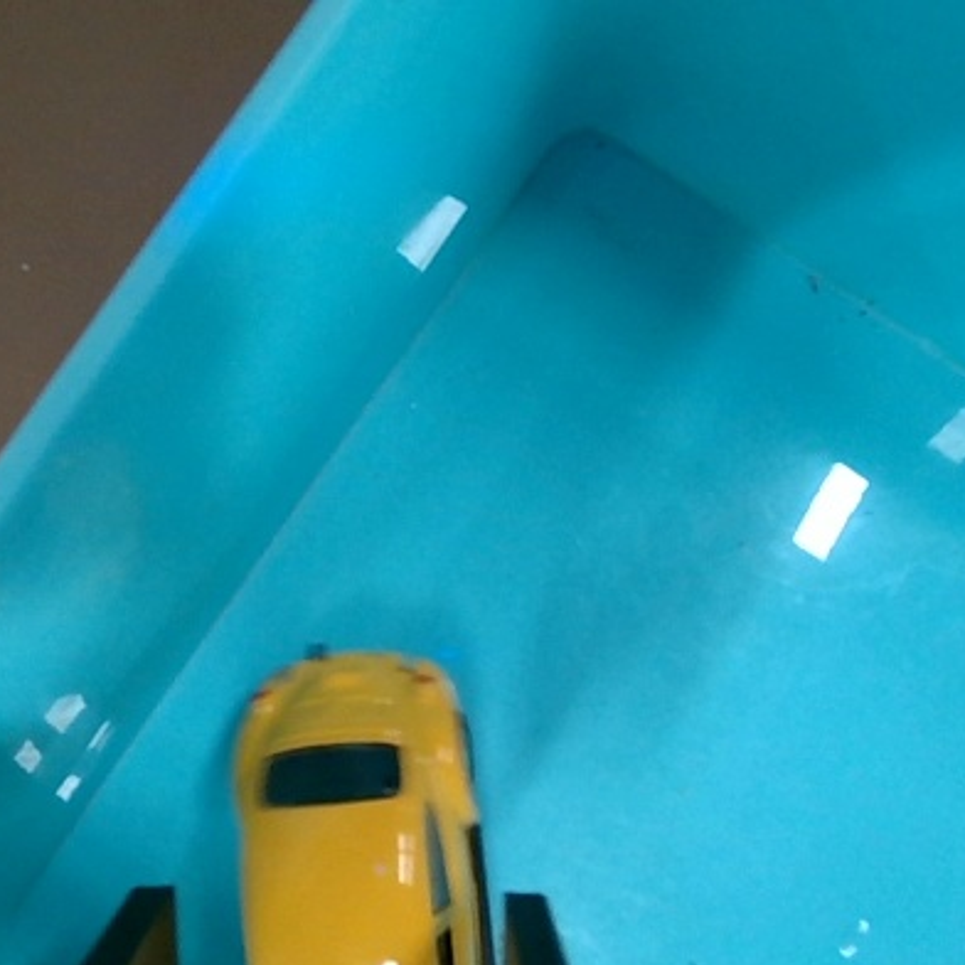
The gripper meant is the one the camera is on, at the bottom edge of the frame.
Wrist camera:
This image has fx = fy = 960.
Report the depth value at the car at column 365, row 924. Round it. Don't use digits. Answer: Sixteen centimetres
